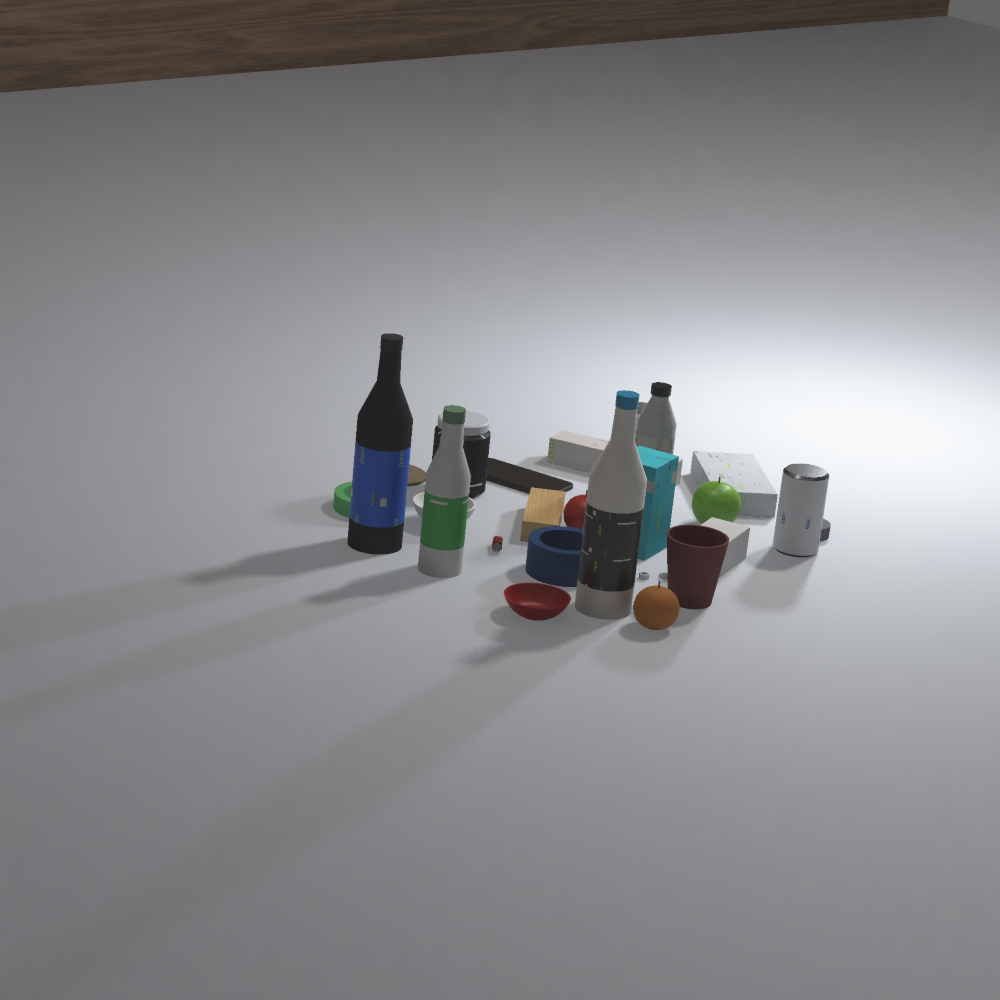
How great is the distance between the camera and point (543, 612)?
339.8 cm

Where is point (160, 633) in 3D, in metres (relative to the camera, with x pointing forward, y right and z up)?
(3.269, -0.424, -0.167)

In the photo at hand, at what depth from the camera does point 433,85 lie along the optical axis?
667.7 centimetres

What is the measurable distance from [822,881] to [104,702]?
0.865 m

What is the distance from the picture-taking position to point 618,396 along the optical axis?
3.375m

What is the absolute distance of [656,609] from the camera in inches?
133.88

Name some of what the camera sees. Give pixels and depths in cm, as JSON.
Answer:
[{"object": "box", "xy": [738, 477], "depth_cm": 392.5}]

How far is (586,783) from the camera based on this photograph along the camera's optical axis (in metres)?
2.987

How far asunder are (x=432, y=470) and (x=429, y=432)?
60.8 cm

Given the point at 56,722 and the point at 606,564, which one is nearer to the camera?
the point at 56,722

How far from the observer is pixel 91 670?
10.324 ft

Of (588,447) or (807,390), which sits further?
(807,390)

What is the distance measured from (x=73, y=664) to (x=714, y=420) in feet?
4.811

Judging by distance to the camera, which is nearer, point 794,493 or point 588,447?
point 794,493

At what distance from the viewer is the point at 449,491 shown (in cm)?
349.0

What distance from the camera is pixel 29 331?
4394 mm

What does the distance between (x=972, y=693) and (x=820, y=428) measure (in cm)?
104.1

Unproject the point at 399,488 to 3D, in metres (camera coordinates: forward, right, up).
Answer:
(3.569, -0.137, 0.016)
